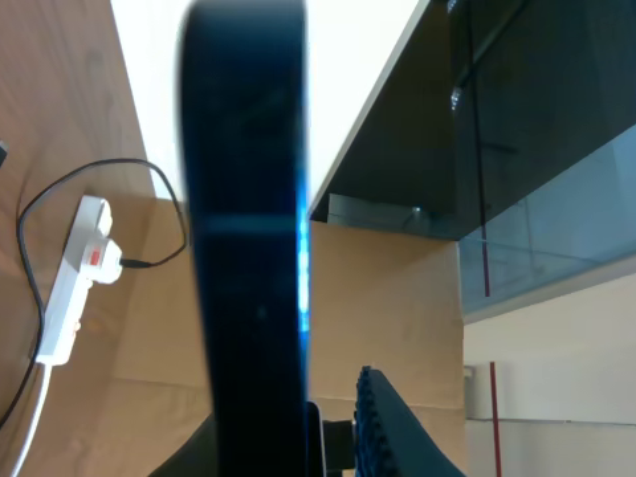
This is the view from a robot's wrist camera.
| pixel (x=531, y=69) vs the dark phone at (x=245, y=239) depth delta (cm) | 197.5 |
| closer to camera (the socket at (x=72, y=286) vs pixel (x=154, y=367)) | socket at (x=72, y=286) |
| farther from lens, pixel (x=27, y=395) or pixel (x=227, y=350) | pixel (x=27, y=395) |
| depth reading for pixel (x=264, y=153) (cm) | 5.2 |
